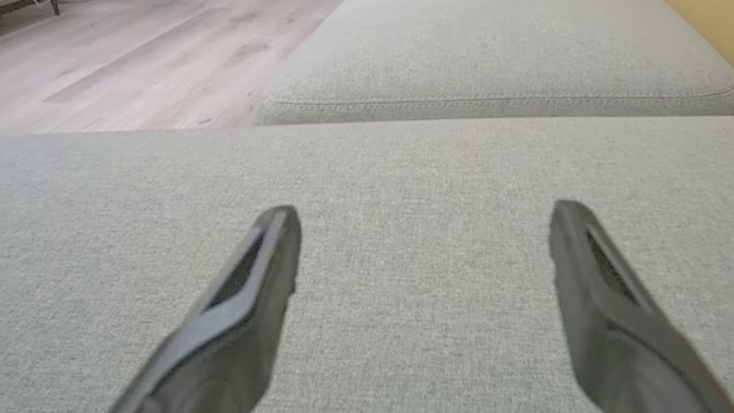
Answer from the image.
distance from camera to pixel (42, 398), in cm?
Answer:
About 25.9 centimeters.
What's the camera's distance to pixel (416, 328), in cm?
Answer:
I'd say 26.5 centimeters.
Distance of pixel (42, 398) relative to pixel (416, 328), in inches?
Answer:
My estimate is 6.0 inches.
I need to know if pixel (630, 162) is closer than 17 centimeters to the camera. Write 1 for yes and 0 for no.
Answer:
0
